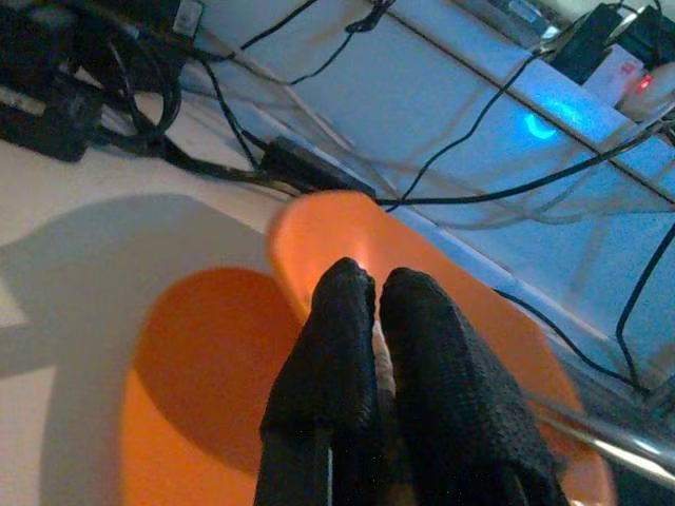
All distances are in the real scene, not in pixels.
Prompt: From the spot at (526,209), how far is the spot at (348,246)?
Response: 31.8 cm

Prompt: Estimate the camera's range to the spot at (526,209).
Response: 48.3 cm

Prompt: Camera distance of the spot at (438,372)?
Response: 6.4 cm

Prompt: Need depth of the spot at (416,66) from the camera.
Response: 44.8 cm

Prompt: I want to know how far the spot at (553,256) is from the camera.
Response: 50.1 cm

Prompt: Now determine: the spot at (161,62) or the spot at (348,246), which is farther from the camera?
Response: the spot at (161,62)

